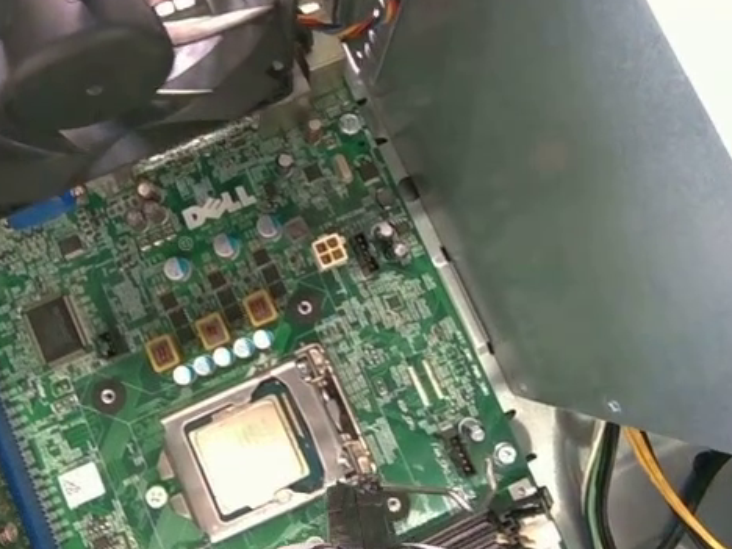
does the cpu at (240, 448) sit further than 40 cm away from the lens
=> no
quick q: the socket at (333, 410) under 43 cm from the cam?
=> yes
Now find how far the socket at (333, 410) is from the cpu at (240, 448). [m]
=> about 0.035 m
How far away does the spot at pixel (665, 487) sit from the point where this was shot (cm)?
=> about 20.1 cm
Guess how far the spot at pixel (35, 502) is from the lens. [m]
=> about 0.201 m
